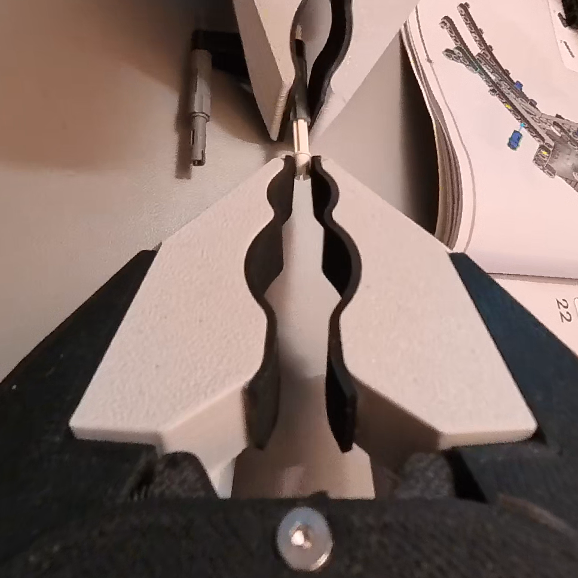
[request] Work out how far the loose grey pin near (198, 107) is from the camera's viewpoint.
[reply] 14.5 cm
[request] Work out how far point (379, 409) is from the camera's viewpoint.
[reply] 7.2 cm
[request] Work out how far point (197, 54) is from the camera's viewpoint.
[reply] 15.0 cm
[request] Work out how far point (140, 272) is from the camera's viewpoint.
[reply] 9.1 cm
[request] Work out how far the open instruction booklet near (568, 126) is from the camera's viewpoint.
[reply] 20.5 cm
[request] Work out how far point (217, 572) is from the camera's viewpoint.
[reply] 5.3 cm
